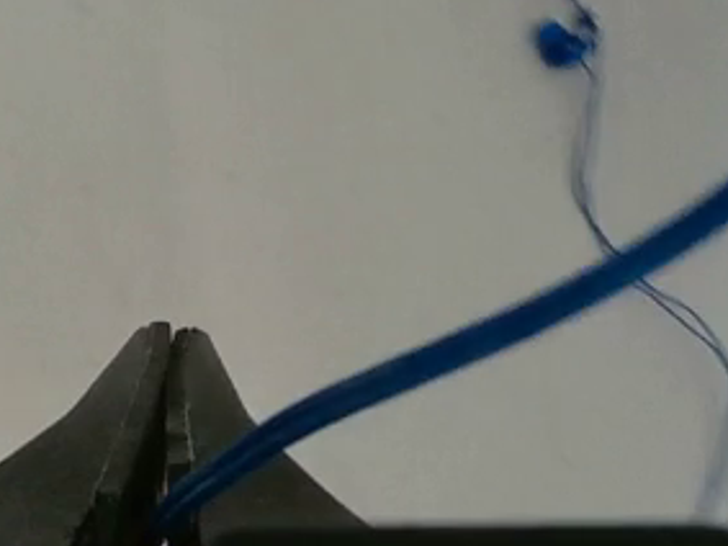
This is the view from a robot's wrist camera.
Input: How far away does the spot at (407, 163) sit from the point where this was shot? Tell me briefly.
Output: Around 40.8 centimeters.
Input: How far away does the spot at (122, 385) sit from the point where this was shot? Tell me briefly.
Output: Around 11.5 centimeters.
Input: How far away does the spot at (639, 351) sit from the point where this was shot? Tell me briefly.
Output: Around 45.8 centimeters.
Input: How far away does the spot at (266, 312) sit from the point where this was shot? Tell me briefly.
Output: Around 36.5 centimeters.
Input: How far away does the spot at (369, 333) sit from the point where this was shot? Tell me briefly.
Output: Around 38.7 centimeters.
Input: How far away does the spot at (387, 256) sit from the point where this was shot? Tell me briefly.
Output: Around 39.6 centimeters.
